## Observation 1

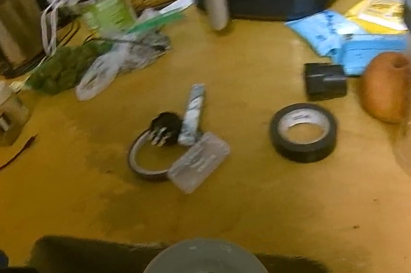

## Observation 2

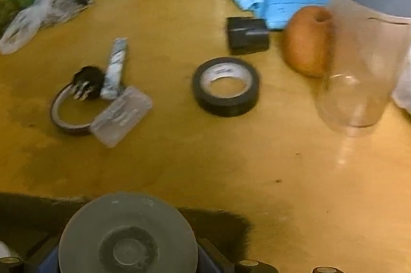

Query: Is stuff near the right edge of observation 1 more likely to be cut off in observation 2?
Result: no
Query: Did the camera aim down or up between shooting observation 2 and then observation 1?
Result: up
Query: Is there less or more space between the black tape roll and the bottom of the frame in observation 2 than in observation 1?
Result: more
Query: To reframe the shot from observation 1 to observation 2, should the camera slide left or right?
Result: right
